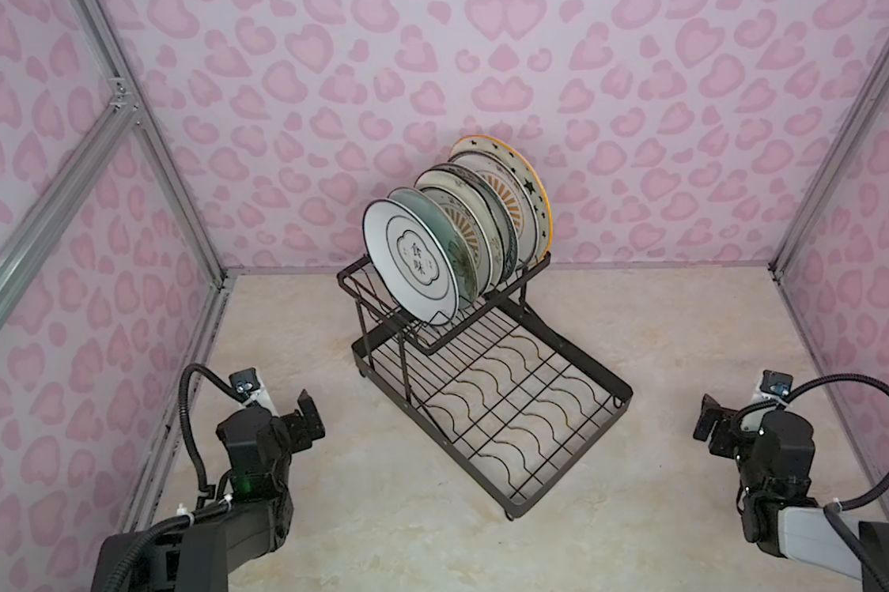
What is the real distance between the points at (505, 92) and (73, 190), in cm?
65.2
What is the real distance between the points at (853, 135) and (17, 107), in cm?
124.7
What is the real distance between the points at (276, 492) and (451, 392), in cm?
37.2
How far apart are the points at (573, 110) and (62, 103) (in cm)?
76.4
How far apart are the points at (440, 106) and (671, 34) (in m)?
0.380
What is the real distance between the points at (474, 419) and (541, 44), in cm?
60.6
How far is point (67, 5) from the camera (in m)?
0.822
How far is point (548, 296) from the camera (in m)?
1.189
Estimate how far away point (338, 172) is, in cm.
109.3
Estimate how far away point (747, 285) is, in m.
1.208
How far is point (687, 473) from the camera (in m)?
0.945
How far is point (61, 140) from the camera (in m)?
0.820
